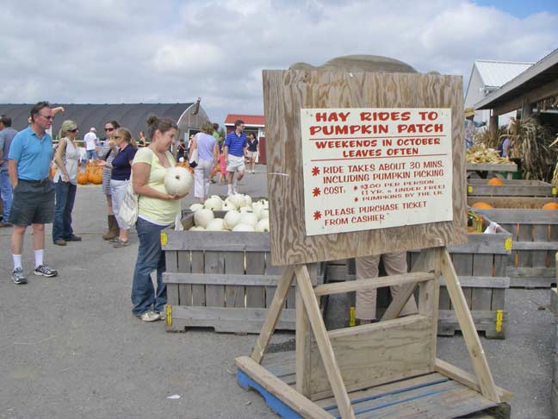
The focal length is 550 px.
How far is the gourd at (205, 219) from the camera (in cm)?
617.2
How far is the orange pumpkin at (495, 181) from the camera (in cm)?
883.6
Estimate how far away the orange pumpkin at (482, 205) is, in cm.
713.3
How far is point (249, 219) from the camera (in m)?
5.98
